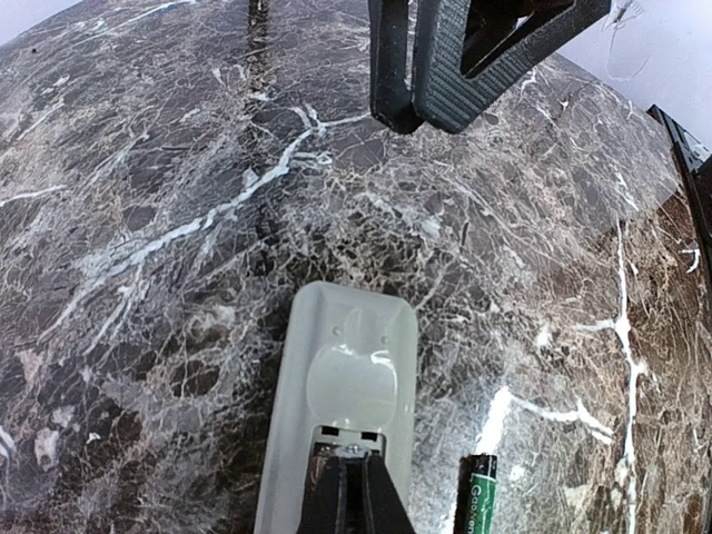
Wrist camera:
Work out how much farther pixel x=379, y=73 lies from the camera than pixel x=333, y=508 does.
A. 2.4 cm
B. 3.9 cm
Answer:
B
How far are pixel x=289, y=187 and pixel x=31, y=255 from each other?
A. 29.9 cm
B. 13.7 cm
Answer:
B
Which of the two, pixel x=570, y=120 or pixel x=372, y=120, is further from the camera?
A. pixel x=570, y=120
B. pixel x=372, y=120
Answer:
A
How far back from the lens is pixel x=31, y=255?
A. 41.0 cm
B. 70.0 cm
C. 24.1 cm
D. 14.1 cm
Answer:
D
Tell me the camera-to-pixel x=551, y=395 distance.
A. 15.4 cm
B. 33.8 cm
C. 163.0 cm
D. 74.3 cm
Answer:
A
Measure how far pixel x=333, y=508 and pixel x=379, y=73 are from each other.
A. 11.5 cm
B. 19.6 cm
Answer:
A
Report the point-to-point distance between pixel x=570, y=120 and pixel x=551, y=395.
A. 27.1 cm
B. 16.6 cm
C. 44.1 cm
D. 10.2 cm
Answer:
A
